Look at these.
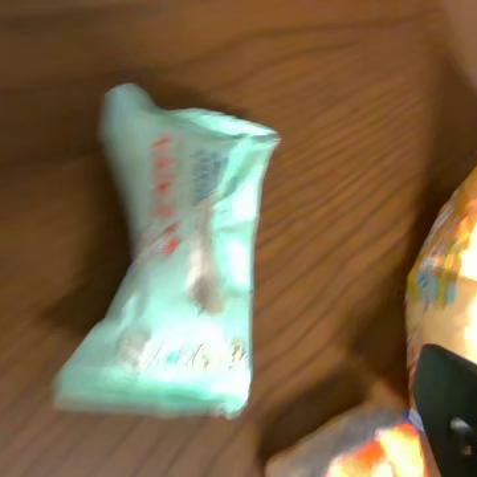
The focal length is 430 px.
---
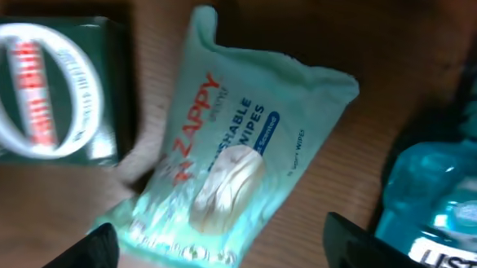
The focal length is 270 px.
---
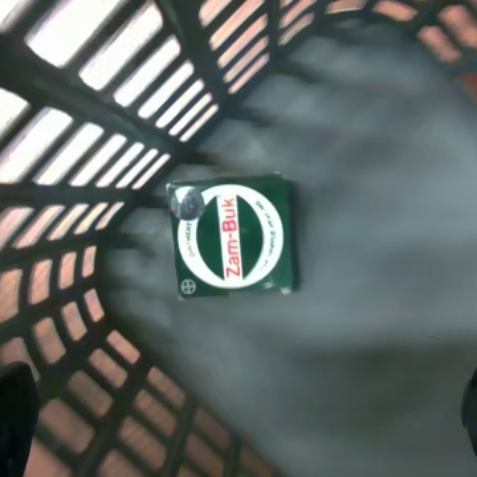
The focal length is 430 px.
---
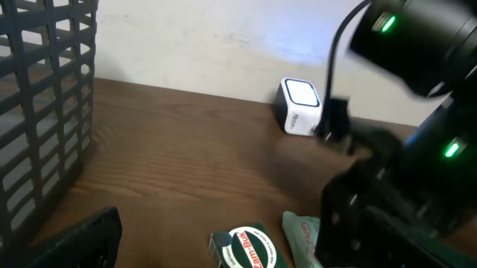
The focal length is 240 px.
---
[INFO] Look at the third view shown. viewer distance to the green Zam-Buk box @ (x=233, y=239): 23.3 cm
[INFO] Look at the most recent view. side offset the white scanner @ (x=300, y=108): right by 12.1 cm
